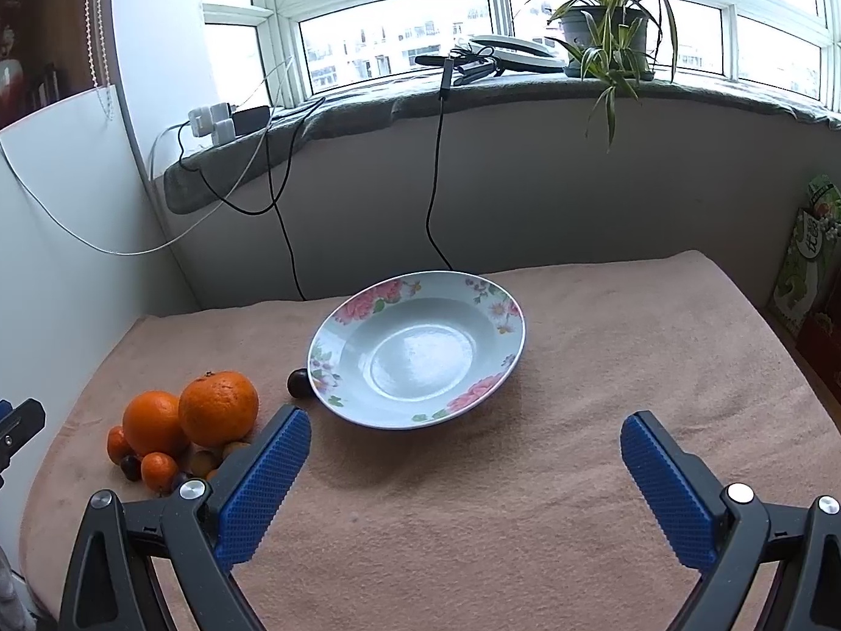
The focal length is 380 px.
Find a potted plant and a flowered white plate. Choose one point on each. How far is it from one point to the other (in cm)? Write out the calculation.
Potted plant: pixel (590, 19), depth: about 31.9 cm
Flowered white plate: pixel (411, 352), depth: about 32.3 cm
Gap in the image plane: about 41.3 cm
Depth gap = 32.3 - 31.9 = 0.4 cm
Distance = sqrt(gap in the image plane^2 + depth gap^2) = sqrt(41.3^2 + 0.4^2) = 41.3 cm
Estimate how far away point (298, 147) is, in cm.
44.0
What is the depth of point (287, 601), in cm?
15.5
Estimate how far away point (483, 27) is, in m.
0.98
